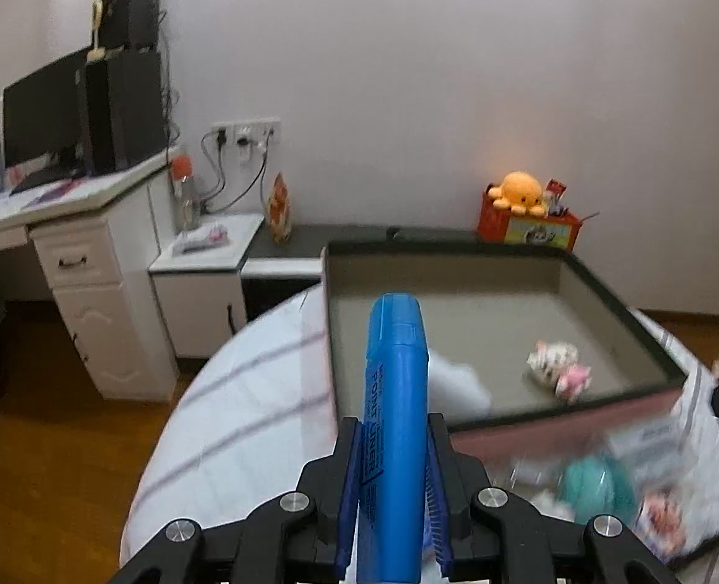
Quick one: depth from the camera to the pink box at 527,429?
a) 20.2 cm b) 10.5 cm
a
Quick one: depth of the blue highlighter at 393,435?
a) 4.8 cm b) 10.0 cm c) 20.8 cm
b
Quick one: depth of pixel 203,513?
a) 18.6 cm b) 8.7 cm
a
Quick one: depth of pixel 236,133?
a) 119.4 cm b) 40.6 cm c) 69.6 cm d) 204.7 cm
a
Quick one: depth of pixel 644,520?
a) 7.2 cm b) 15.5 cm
b
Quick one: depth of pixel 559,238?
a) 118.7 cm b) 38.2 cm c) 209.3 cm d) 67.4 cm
a
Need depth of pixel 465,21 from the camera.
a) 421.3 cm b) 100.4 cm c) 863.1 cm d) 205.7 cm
b
